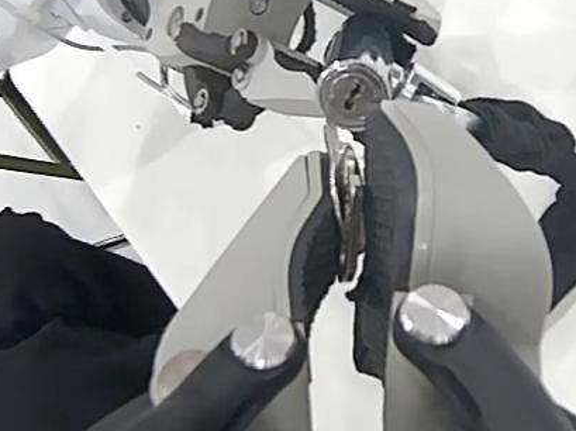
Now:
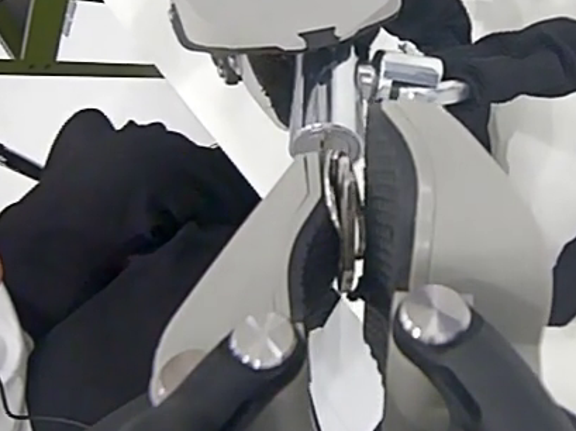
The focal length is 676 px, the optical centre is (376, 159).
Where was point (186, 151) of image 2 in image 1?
[63, 245]
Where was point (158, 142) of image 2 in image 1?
[33, 233]
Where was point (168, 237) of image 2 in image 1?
[29, 333]
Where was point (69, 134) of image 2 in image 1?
out of view
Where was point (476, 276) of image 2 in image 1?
moved
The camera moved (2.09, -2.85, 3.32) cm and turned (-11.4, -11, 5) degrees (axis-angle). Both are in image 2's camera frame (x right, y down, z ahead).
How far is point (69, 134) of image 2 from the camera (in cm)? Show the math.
In image 1: out of view, so can't triangulate
Estimated depth ≈ 88.0 cm
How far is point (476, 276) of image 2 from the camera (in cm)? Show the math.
In image 1: it moved, so can't triangulate
Estimated depth ≈ 10.1 cm
